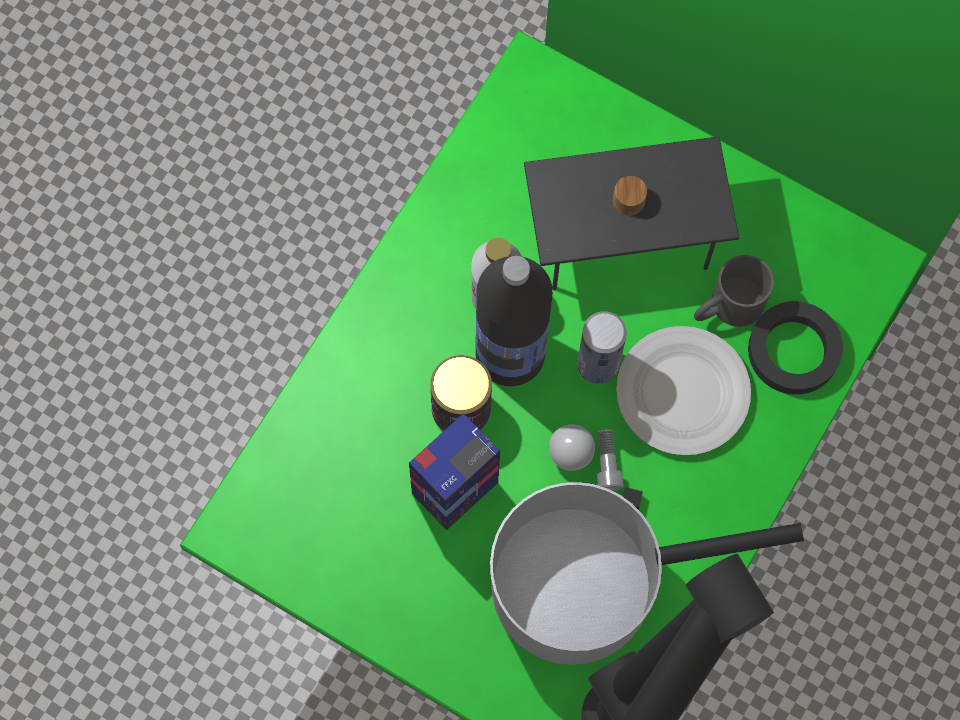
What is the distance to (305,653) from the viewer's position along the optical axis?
3.245 metres

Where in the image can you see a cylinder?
(629, 195)

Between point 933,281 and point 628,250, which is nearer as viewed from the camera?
point 628,250

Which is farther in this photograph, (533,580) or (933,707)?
(933,707)

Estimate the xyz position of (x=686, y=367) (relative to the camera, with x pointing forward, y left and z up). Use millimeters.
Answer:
(2633, -259, -9)

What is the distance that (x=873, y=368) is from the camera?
3.391 meters

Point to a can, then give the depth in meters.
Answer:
(461,391), 2.511 meters

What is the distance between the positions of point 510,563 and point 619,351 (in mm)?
291

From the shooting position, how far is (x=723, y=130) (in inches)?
116.16

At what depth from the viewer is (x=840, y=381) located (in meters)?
2.633

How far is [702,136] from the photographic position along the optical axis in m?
2.733

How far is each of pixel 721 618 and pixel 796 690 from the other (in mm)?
1264

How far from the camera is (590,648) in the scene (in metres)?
2.414

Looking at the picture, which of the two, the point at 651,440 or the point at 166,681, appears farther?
the point at 166,681

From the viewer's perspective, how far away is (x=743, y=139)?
2940 mm

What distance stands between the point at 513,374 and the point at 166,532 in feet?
3.059

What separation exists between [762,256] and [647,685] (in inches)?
31.29

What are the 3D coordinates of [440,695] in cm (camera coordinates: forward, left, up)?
(251.1, 4.7, -40.2)

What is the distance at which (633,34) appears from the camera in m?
2.845
